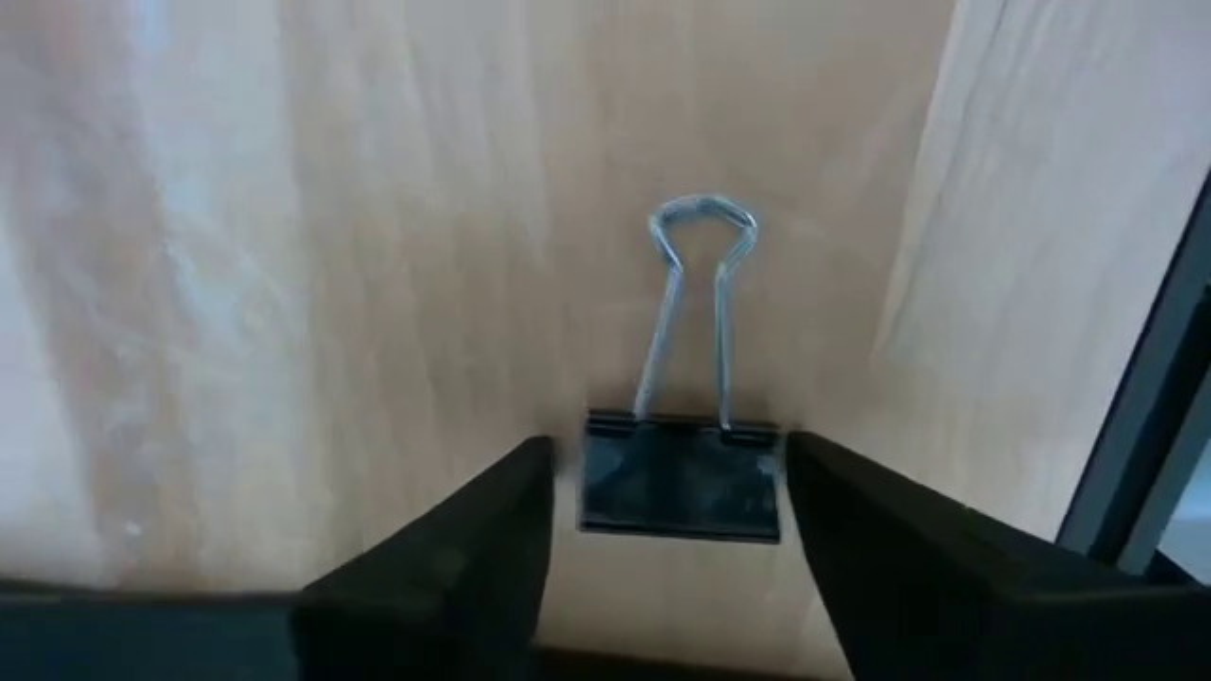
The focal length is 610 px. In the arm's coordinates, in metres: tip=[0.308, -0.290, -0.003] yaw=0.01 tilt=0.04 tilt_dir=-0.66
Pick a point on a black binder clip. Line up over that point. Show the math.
Black binder clip: pixel (678, 471)
Spot straight below the gripper: (667, 453)
Error right in the picture ≈ 0.001 m
Error up in the picture ≈ 0.002 m
Picture right, in the arm's axes = (cos(yaw), sin(yaw)) = (cos(0.01), sin(0.01)) = (1.000, 0.010)
Picture up, in the arm's axes = (-sin(yaw), cos(yaw)) = (-0.010, 1.000)
Move = error right × picture right + error up × picture up = 0.001 × (1.000, 0.010) + 0.002 × (-0.010, 1.000) = (0.001, 0.002) m
Goal = tip + move = (0.308, -0.290) + (0.001, 0.002) = (0.309, -0.288) m
Distance to move = √(0.001² + 0.002²) = 0.002 m
Lined up before the move (within 0.02 m)? 0.002 < 0.02, so yes
